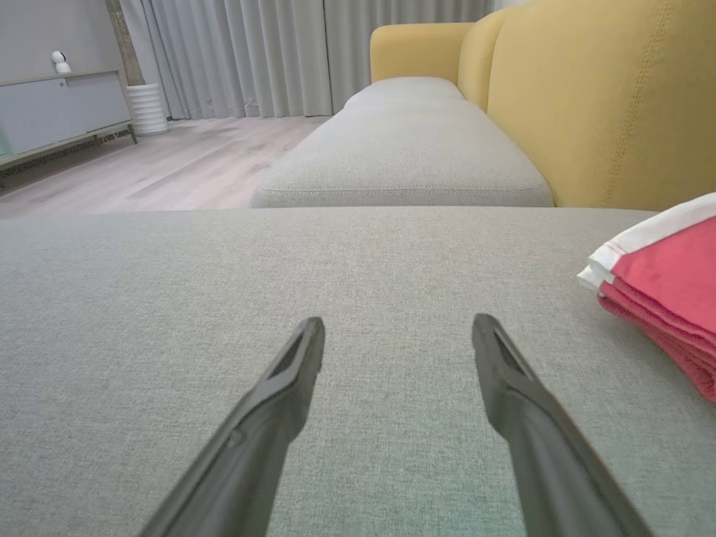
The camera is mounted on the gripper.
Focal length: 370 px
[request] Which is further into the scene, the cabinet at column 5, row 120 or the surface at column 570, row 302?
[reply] The cabinet at column 5, row 120.
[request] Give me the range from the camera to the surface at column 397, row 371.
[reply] 205 mm.
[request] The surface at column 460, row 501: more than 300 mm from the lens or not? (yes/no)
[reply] No.
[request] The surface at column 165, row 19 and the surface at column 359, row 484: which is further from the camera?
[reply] The surface at column 165, row 19.
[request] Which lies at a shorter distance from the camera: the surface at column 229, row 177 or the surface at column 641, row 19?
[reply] The surface at column 641, row 19.
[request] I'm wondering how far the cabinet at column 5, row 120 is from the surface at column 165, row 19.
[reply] 2102 mm.
